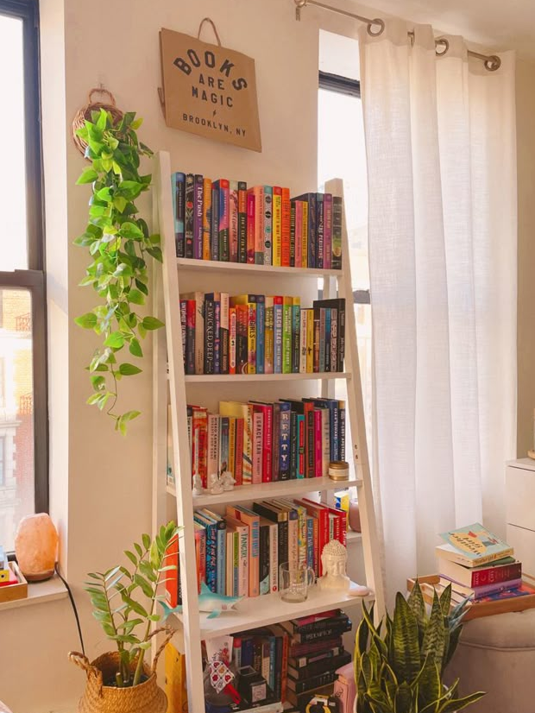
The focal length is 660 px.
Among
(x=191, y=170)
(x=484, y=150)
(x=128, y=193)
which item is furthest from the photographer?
(x=484, y=150)

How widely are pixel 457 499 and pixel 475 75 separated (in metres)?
1.69

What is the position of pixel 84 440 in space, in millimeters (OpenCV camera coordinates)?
(-519, 238, 1872)

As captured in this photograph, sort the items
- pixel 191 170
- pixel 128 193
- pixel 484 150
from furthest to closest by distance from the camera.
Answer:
1. pixel 484 150
2. pixel 191 170
3. pixel 128 193

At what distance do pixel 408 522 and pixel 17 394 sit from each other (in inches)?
54.6

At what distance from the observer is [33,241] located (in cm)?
202

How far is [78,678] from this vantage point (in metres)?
1.88

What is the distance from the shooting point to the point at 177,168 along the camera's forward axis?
6.61 feet

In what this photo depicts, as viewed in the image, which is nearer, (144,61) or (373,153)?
(144,61)

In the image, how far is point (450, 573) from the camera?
2.08 meters

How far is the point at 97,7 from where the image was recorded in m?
1.89

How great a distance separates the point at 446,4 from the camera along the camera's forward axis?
2.41m

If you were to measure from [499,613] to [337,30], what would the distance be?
2.00 m

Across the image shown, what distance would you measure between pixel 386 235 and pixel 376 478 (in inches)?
33.7

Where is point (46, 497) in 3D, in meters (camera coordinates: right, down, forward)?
(-0.68, 0.43, 2.03)

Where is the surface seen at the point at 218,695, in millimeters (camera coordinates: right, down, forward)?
(-137, 948, 1848)

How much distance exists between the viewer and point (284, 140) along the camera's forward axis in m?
2.22

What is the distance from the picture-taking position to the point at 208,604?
70.9 inches

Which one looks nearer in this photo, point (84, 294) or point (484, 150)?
point (84, 294)

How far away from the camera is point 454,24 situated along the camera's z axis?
2.58 m

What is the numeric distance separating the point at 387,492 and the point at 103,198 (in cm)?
138

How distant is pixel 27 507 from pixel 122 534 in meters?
0.33

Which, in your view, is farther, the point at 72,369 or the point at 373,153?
the point at 373,153
